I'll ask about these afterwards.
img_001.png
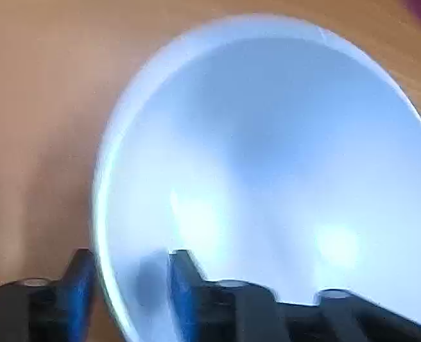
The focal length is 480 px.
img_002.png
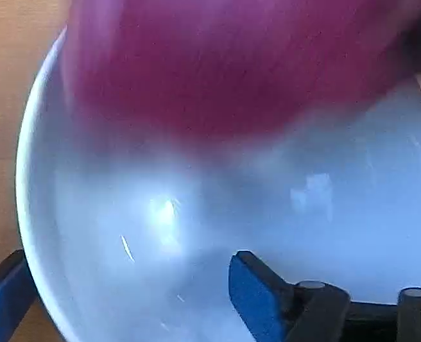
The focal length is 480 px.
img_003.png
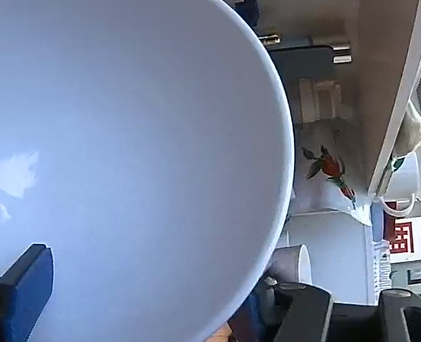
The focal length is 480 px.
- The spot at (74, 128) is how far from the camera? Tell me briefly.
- The spot at (74, 128) sits about 154 mm away.
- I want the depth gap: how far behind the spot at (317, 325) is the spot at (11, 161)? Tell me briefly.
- 65 mm farther.
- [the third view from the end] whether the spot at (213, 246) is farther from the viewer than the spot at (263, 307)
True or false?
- True.
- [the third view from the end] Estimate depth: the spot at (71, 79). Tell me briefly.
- It's 191 mm away.
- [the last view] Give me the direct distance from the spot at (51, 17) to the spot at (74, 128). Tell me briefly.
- Best guess: 38 mm.
